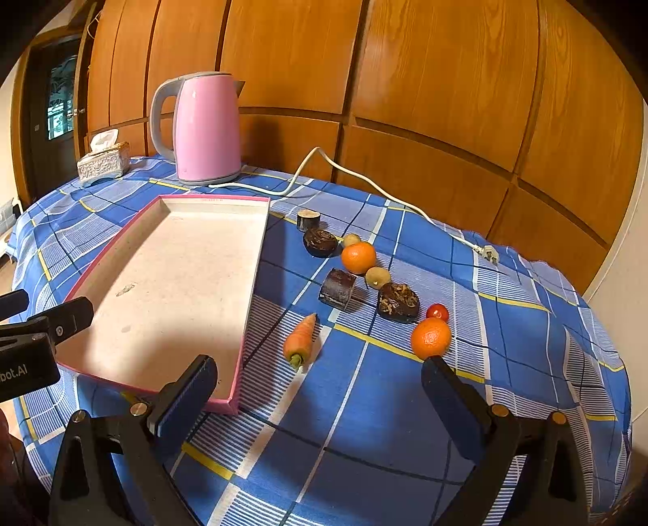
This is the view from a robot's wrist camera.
If this photo were flipped left-to-right, would the small red tomato at pixel (437, 311) appear to the right or left of the pink kettle?
[A] right
[B] left
[B] left
If the pink kettle were pushed to the left in the image, would it end up nearer the photo's centre?
[A] no
[B] yes
[A] no
For someone standing behind the camera and looking the same way, is the pink-rimmed white tray at pixel (169, 289) to their right or left?
[A] left
[B] right
[A] left
If the small red tomato at pixel (437, 311) is going to bump into the carrot by moving sideways, it has to move which way in the picture, left or right?
[A] left
[B] right
[A] left
If a robot cleared objects in order of distance from the camera, nearest first, would the pink kettle be cleared before the small red tomato at pixel (437, 311)?
[A] no
[B] yes
[A] no
